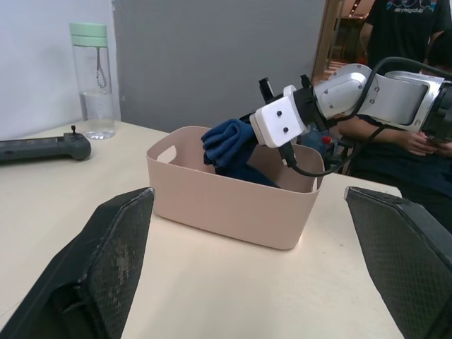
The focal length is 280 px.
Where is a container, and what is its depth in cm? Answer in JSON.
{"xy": [255, 213], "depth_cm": 33.9}
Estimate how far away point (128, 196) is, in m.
0.08
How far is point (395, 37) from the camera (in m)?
0.99
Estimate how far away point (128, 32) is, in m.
0.77
